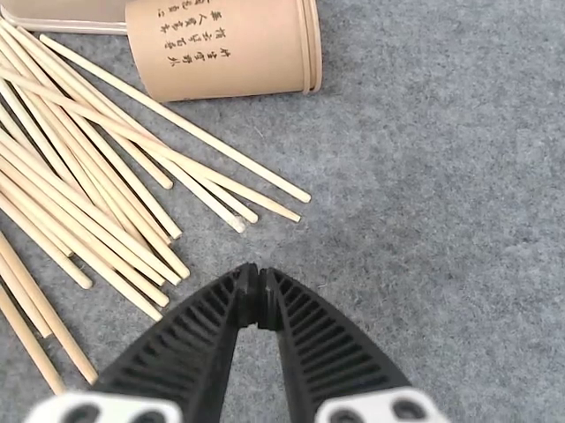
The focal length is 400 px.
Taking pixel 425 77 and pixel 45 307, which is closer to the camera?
pixel 45 307

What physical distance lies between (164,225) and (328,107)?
0.12 m

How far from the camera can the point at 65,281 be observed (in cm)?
20.9

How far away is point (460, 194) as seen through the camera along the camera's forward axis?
0.24 meters

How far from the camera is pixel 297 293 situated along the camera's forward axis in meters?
0.12

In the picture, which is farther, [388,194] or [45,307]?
[388,194]

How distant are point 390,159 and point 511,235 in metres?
0.08

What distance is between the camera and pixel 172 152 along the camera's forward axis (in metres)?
0.23

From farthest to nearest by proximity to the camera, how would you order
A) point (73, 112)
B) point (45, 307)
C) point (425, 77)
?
1. point (425, 77)
2. point (73, 112)
3. point (45, 307)

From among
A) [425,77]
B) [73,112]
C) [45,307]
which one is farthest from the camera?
[425,77]

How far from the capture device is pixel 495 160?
24.9cm

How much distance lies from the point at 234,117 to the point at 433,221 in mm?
134

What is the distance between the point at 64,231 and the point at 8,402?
8.6 cm

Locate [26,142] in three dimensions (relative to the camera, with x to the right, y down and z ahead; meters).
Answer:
(-0.151, -0.040, 0.228)

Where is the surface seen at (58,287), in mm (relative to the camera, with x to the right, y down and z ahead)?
(-120, 39, 207)

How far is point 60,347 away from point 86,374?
20 mm

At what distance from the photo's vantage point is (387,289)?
220mm

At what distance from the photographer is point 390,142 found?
9.73 inches

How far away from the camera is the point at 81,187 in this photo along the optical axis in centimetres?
22.1

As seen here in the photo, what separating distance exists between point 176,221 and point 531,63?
0.844 ft

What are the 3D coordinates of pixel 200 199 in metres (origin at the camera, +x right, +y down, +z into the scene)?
(-0.051, -0.007, 0.227)

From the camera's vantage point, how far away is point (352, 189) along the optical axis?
9.29 inches
